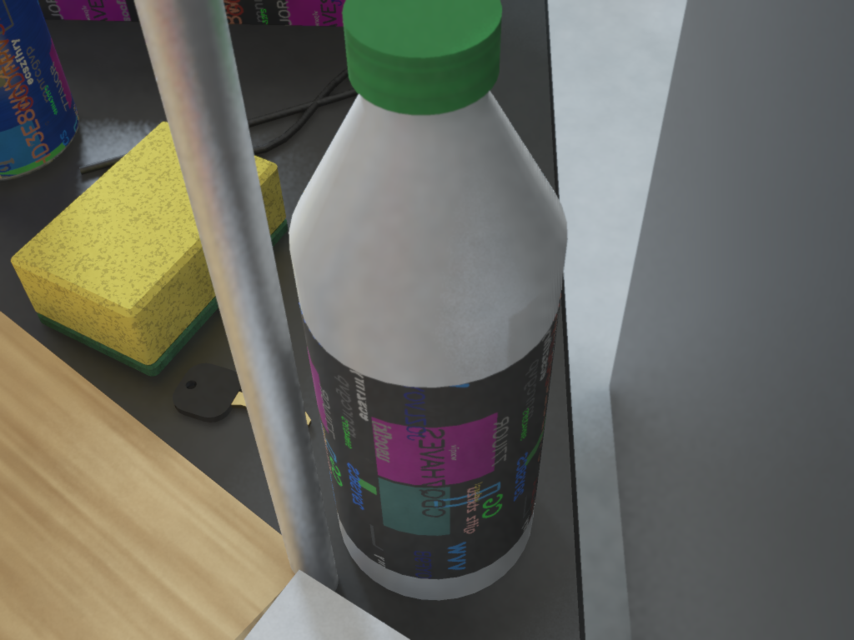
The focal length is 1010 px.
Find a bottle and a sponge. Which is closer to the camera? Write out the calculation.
Bottle: pixel (429, 301), depth ≈ 21.0 cm
Sponge: pixel (132, 258), depth ≈ 36.1 cm
Compare the depths: 21.0 < 36.1
Closer: bottle
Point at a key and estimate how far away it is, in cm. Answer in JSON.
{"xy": [210, 393], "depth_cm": 36.4}
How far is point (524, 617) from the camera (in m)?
0.311
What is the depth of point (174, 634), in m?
0.293
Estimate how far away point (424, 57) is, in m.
0.180
